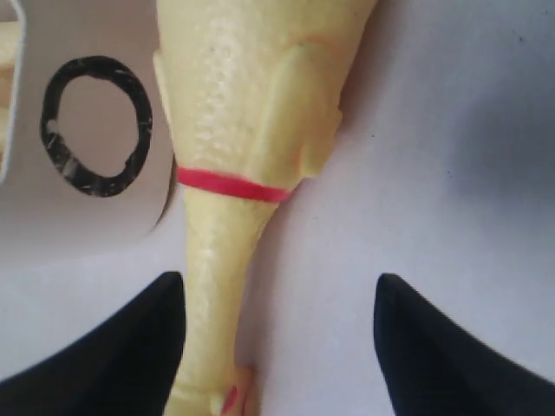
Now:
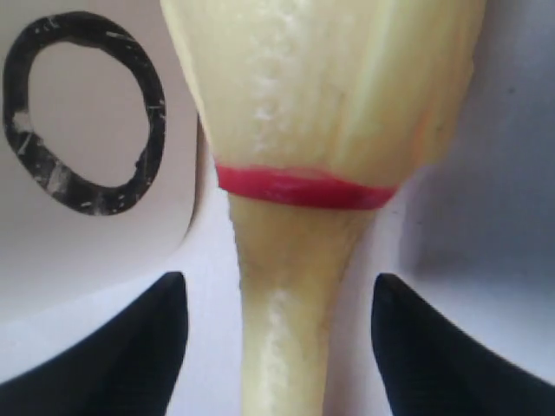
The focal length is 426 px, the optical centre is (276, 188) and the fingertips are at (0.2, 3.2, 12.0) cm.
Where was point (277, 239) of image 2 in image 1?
[208, 215]
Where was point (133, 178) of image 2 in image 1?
[122, 172]
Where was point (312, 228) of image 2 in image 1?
[231, 209]
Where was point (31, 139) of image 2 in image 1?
[56, 139]
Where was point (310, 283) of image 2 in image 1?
[228, 247]
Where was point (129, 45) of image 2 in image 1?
[130, 79]
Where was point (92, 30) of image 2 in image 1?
[106, 68]
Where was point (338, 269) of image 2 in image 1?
[248, 239]
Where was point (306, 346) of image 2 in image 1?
[222, 289]
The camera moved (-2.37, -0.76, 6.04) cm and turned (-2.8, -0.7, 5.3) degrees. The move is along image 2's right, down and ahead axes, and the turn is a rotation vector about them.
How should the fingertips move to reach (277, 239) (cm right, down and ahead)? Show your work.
Match in image 1: (208, 215)
Lens distortion: small
Corrected for the turn = (208, 215) rotated by (2.8, 0.7, -5.3) degrees = (215, 200)
Shift in x = 215 - 277 = -62 px
Pixels from centre = 215 - 276 = -61 px
Depth = (focal length × move right - pixels from centre × move ahead) / shift = (426 × (-2.37) - (-61) × 6.04) / (-62) = (-1009.62 - (-368.44)) / (-62) = -641.18 / (-62) = 10.3 cm
Right of the camera = (x - centre x) × depth / focal length = (277 - 276) × 10.3 / 426 = 0.0 cm
Down from the camera = (y - centre y) × depth / focal length = (239 - 188) × 10.3 / 426 = 1.2 cm
Offset = (right, down, depth) - fingertips = (0.0, 1.2, 10.3) - (0.2, 3.2, 12.0) = (-0.2, -2.0, -1.7) cm
Between the fingers? no
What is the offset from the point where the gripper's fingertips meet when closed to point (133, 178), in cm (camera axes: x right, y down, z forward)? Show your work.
Match in image 1: (122, 172)
Lens distortion: small
Corrected for the turn = (122, 172) rotated by (2.8, 0.7, -5.3) degrees = (126, 165)
Shift in y = 165 - 178 = -13 px
Pixels from centre = 165 - 188 = -23 px
Depth = (focal length × move down - pixels from centre × move ahead) / shift = (426 × (-0.76) - (-23) × 6.04) / (-13) = (-323.76 - (-138.92)) / (-13) = -184.84 / (-13) = 14.2 cm
Right of the camera = (x - centre x) × depth / focal length = (133 - 276) × 14.2 / 426 = -4.8 cm
Down from the camera = (y - centre y) × depth / focal length = (178 - 188) × 14.2 / 426 = -0.3 cm
Offset = (right, down, depth) - fingertips = (-4.8, -0.3, 14.2) - (0.2, 3.2, 12.0) = (-5.0, -3.5, 2.2) cm
Between the fingers? no
